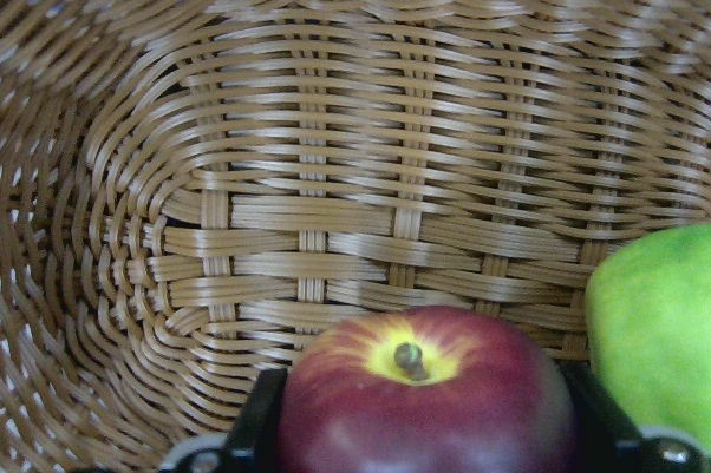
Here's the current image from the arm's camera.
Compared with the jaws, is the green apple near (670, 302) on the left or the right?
right
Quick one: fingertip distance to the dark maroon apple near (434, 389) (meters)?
0.034
